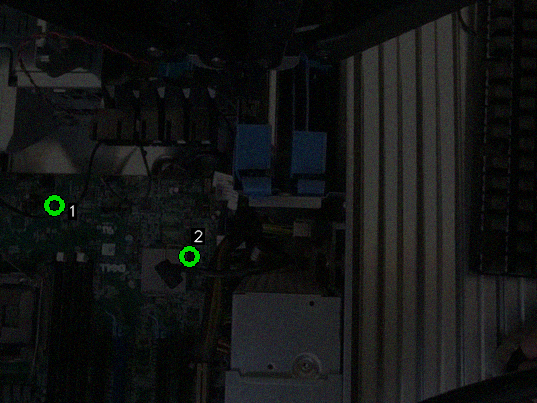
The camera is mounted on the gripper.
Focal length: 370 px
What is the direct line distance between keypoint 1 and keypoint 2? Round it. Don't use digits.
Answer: Fifteen centimetres.
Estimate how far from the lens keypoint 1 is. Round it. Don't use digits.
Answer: Thirty-eight centimetres.
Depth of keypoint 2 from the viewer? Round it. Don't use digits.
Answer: Thirty-six centimetres.
